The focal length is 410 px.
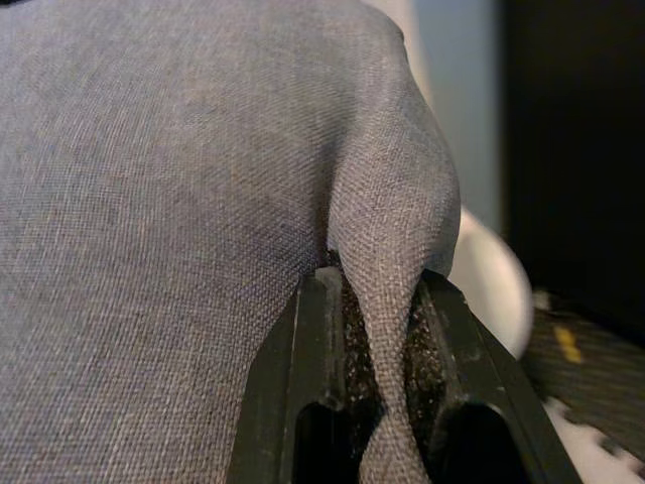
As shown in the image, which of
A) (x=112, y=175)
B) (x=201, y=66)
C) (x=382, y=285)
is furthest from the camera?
(x=201, y=66)

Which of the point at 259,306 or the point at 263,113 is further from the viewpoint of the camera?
the point at 263,113

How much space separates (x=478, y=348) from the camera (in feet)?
0.211

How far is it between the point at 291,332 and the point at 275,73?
0.297ft

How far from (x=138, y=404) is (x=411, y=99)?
0.348ft

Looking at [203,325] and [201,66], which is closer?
[203,325]

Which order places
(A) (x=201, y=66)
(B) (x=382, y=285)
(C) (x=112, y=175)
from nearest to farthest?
1. (B) (x=382, y=285)
2. (C) (x=112, y=175)
3. (A) (x=201, y=66)

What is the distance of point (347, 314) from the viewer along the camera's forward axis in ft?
0.241

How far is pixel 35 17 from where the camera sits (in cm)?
14.0

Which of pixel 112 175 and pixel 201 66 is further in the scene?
pixel 201 66

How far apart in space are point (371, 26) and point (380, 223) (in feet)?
0.312

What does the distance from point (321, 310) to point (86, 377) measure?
46 mm

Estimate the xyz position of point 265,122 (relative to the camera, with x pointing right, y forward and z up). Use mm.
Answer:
(-16, 115, 32)

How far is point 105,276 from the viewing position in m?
0.087

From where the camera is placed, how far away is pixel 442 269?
9.2cm

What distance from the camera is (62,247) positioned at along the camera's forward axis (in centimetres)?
9.0

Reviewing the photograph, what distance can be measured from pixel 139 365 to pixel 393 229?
0.057m

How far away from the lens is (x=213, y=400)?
7.7 cm

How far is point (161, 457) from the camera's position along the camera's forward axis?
0.071 m

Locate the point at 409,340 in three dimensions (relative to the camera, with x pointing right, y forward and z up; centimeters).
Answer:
(1.5, 7.0, -1.8)

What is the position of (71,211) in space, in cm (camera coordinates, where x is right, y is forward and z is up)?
(-5.8, 9.4, 0.6)

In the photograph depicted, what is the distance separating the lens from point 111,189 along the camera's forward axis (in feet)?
0.322

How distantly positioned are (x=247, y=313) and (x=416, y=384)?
4.0cm
